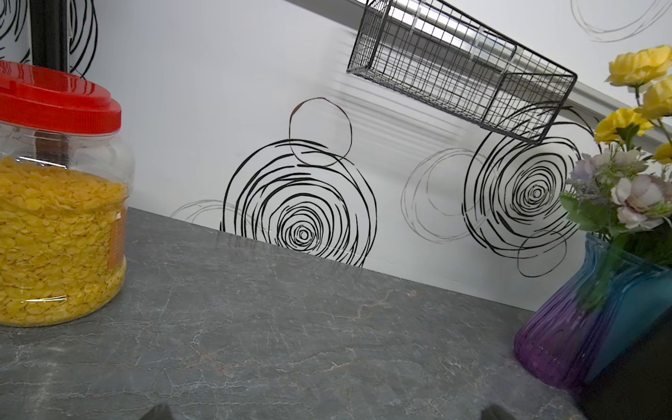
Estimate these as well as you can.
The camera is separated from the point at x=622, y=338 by 46.5 cm.
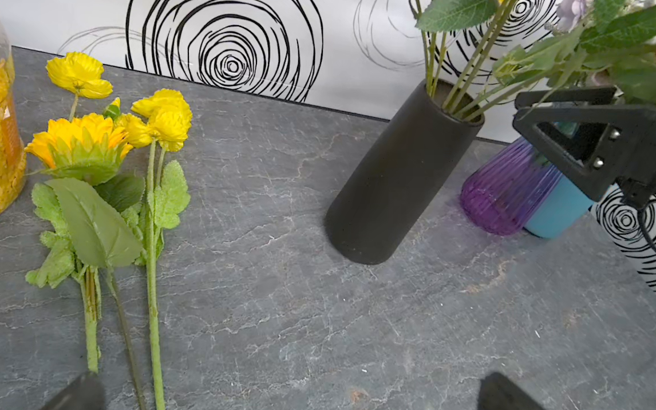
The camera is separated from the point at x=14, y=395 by 27.6 cm.
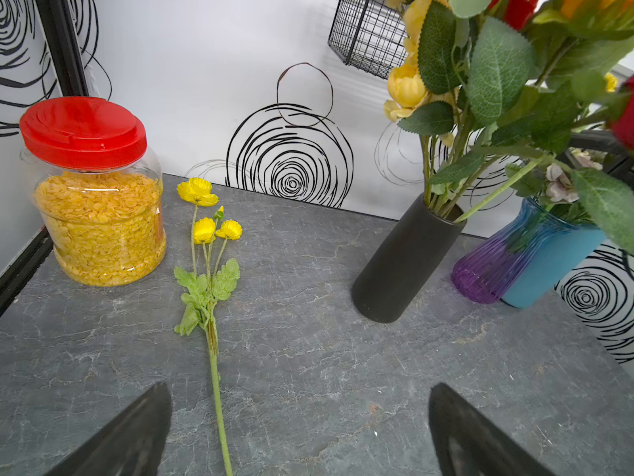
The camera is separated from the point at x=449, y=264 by 68.0 cm.
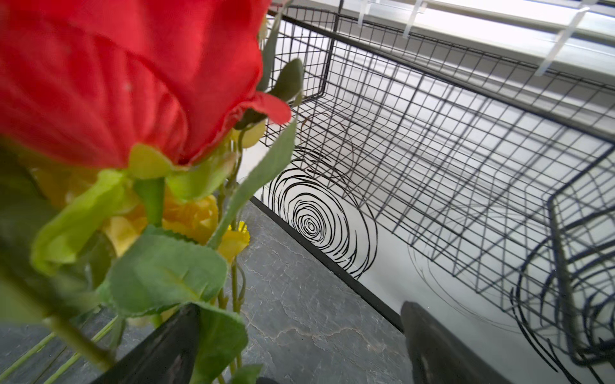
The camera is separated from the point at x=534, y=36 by 16.4 cm.
